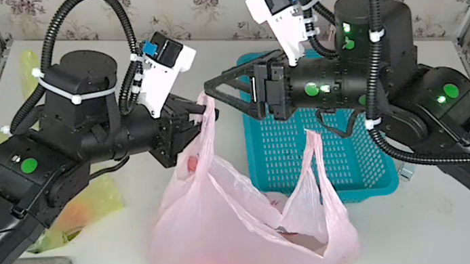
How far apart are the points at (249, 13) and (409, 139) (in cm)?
21.3
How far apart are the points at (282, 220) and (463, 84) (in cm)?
31.0
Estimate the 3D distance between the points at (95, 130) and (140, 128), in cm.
5.0
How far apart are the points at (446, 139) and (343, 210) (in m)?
0.181
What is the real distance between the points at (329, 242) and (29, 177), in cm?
34.8
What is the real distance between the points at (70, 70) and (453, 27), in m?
1.066
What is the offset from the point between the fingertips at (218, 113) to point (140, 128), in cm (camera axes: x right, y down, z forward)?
-8.8, 1.3, -9.1
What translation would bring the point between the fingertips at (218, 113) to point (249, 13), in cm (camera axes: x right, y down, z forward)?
3.5, -11.6, -9.8
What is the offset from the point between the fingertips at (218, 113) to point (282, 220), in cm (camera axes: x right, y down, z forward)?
8.7, 14.7, 2.9
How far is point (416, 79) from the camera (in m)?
0.487
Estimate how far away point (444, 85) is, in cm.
46.6
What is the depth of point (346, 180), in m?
0.981
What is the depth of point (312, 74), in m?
0.532
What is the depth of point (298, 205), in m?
0.674
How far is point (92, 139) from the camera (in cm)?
52.5
